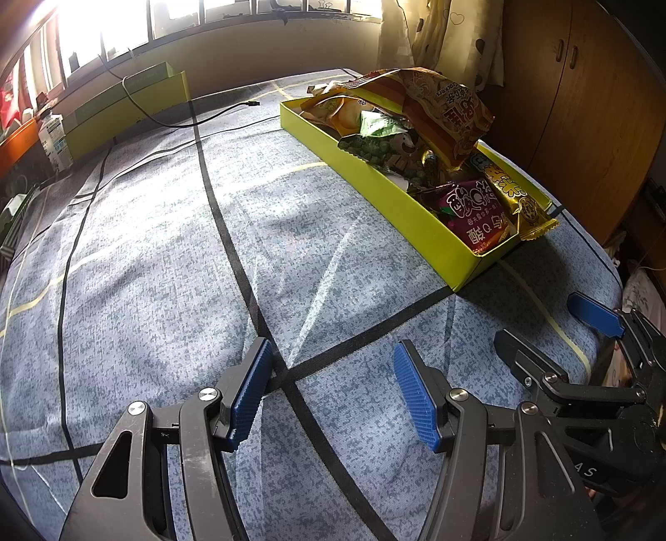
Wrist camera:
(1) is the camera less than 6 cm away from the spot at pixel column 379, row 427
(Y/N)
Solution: N
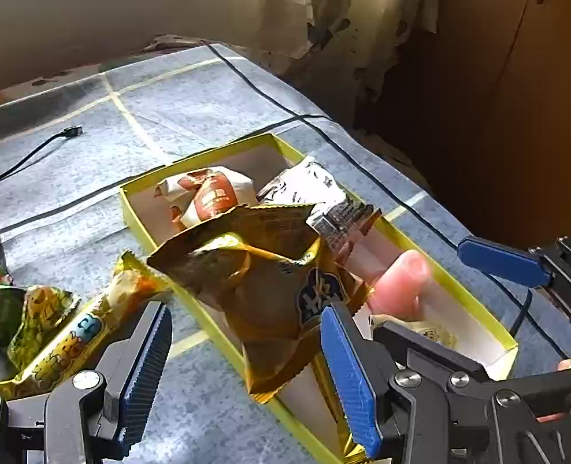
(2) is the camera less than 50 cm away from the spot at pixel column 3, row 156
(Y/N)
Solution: Y
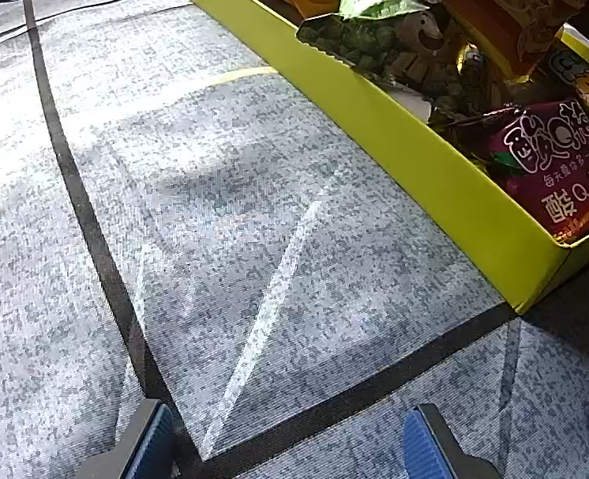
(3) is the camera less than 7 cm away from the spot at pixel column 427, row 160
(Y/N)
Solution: N
